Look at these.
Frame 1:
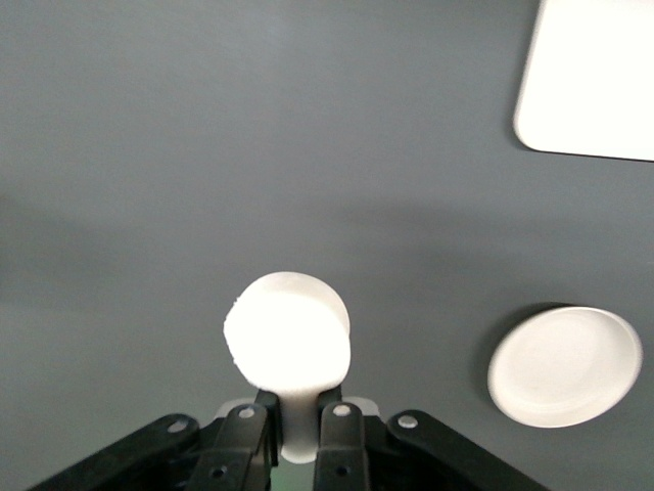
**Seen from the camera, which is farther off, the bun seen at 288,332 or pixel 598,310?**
pixel 598,310

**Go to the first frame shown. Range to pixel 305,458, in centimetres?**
14

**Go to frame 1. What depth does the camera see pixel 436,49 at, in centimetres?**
42

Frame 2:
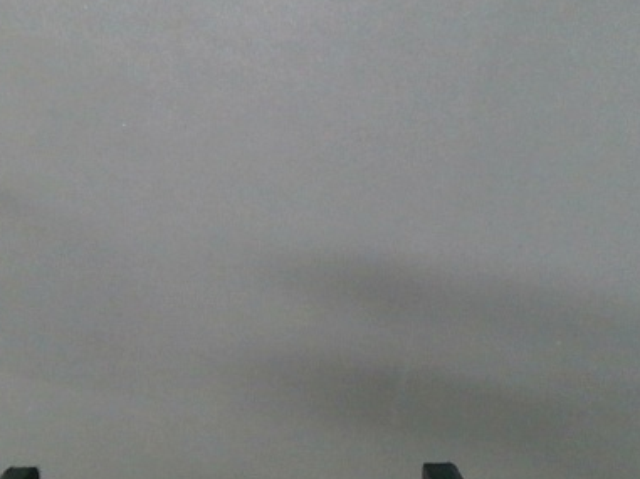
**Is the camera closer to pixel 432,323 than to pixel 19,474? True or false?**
false

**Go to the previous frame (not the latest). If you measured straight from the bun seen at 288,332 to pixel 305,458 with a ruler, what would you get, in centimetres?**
5

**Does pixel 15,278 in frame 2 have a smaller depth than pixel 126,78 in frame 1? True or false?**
false

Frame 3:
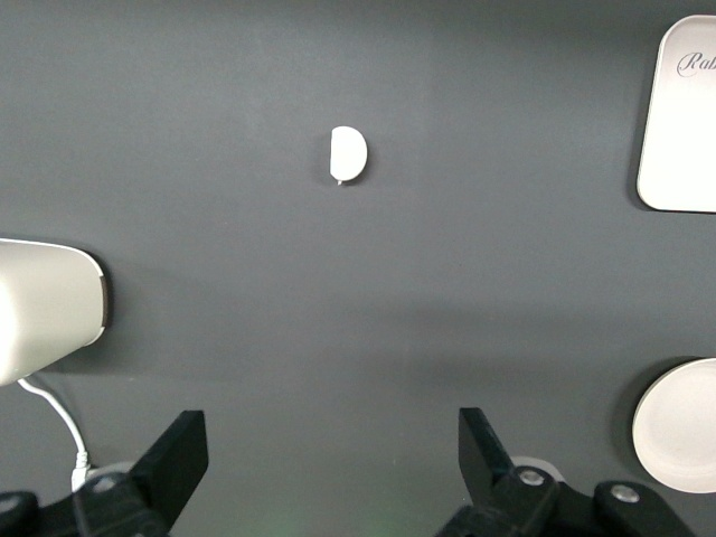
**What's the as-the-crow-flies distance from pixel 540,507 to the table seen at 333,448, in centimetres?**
56

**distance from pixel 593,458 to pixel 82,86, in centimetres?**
84

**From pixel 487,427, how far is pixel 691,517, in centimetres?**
72

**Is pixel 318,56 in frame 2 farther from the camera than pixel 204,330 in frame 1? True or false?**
false

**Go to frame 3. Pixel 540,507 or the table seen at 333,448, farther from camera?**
table seen at 333,448

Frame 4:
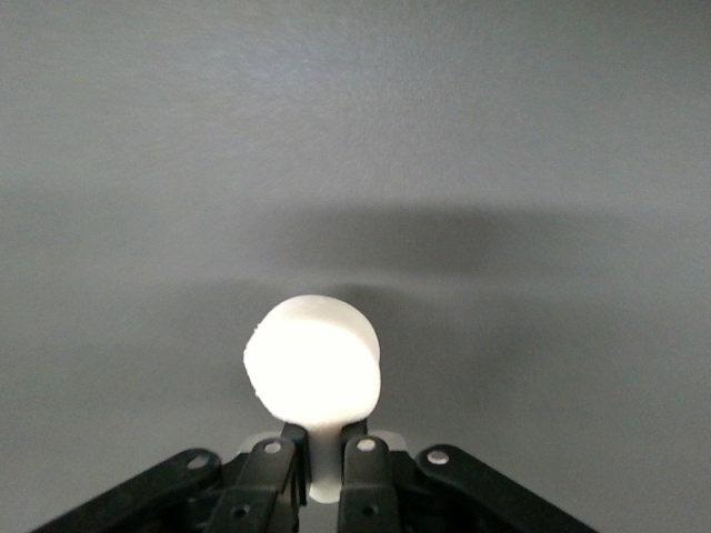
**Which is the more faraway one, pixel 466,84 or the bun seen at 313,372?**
pixel 466,84

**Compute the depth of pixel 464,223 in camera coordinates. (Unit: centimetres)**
19

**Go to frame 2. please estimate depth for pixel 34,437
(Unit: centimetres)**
54

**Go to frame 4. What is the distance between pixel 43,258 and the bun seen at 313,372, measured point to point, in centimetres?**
15

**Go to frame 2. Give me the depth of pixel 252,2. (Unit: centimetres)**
46

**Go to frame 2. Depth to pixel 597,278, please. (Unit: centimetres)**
50

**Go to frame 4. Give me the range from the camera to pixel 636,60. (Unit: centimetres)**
18

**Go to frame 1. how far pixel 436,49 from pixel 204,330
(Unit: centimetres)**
45

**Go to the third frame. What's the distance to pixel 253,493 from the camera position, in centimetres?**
63

